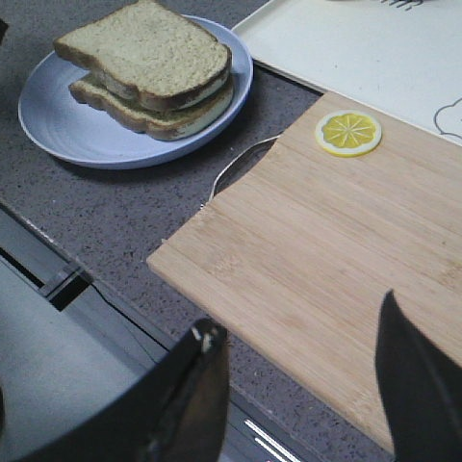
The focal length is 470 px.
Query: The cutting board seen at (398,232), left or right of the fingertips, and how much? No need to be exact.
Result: right 8 cm
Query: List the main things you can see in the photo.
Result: A sandwich on a plate, a wooden board with a metal handle, a lemon slice, a white tray or board with dark line drawings, and the dark gripper fingers.
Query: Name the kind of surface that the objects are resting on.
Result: A dark speckled countertop
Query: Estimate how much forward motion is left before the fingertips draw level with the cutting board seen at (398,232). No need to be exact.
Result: 23 cm
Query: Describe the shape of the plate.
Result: The plate is round with a slightly raised rim.
